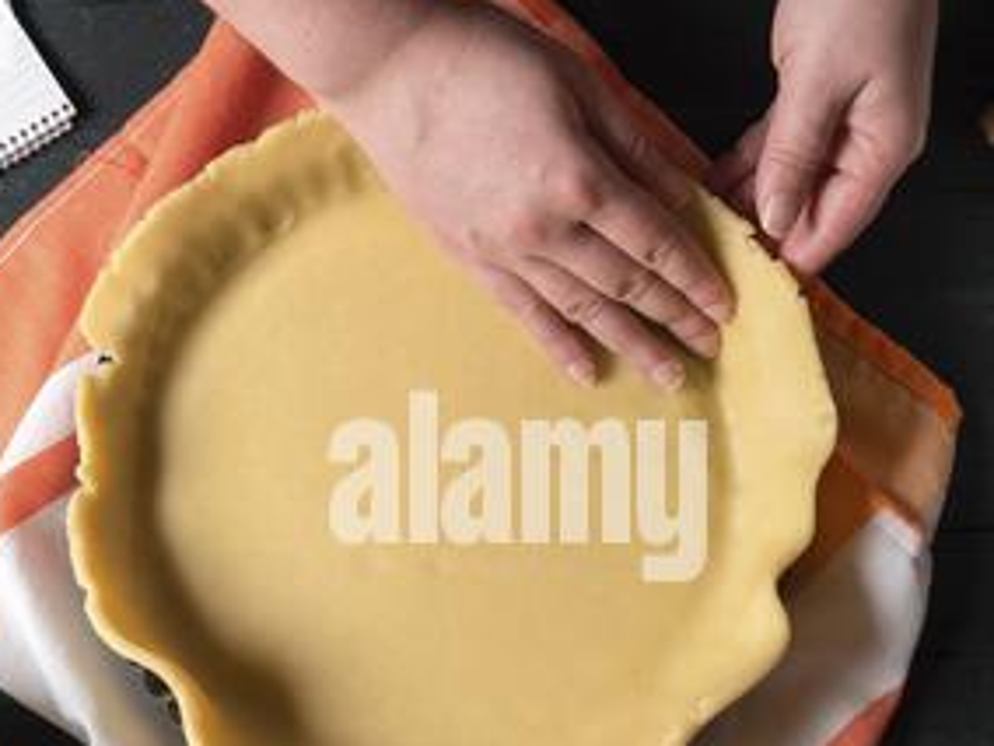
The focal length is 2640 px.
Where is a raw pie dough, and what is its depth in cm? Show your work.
Pixel: (411, 621)
Edge pixels: (89, 334), (740, 691)
Span in the image = √((740 - 89)² + (691 - 334)²) = 742 px
Actual span ≈ 29.4 cm
Distance = focal length · actual span / span in the image = 2640 · 29.4 / 742 = 104.6 cm
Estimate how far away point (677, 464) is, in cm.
105.6
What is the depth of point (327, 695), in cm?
104.4
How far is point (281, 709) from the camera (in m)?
1.044
